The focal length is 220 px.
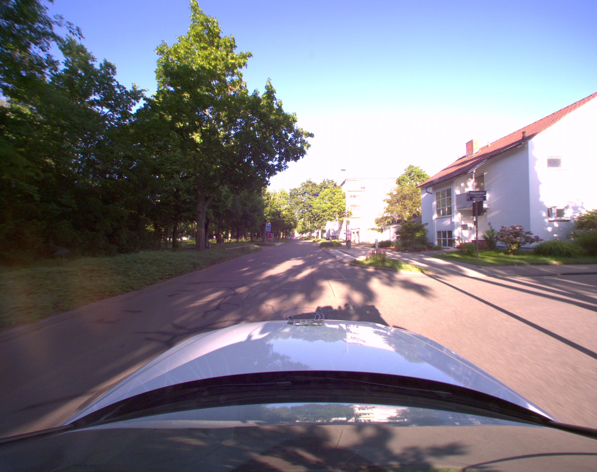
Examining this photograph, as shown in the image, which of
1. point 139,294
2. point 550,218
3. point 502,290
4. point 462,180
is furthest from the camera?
point 462,180

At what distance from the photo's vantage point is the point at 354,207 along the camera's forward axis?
59.5 meters

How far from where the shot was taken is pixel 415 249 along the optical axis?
17.4 meters

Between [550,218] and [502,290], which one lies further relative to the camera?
[550,218]

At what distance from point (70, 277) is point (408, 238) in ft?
73.5

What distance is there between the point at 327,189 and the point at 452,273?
2413cm

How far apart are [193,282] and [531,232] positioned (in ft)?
58.3

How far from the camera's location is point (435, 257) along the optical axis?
1295cm

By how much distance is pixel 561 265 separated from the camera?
31.4 ft

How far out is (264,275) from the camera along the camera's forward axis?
876cm

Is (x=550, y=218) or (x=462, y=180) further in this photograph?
(x=462, y=180)

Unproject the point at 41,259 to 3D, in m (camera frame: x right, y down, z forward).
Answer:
(-12.07, 1.12, 10.33)

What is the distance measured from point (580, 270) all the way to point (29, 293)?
1671 cm

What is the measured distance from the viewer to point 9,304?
13.9 feet

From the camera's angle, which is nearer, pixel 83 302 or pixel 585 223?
pixel 83 302

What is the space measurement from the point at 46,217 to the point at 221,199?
10816 mm

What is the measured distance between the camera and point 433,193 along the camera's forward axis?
19.5 metres

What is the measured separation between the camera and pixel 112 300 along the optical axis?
566 cm

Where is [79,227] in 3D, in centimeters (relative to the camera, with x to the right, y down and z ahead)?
(-1322, -43, 1324)

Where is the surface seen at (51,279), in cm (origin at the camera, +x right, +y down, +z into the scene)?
(-620, 110, 551)

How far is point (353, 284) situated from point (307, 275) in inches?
83.8

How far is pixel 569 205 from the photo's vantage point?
42.0 ft

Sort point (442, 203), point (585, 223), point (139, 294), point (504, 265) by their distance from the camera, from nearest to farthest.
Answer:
1. point (139, 294)
2. point (504, 265)
3. point (585, 223)
4. point (442, 203)
